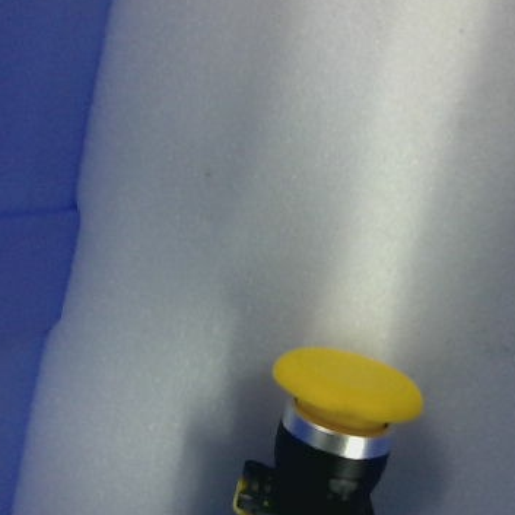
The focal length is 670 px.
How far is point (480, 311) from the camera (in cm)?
19.0
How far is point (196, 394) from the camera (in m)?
0.199
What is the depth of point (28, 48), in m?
0.145
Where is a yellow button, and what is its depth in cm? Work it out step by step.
Location: (346, 393)
Edge pixels: (274, 373), (421, 410)
Size in the image = √((421 − 274)² + (410 − 373)²) = 152 px
True size ≈ 4.2 cm
Distance from the camera = focal length × true size / size in the image = 670 × 4.2 / 152 = 18.5 cm
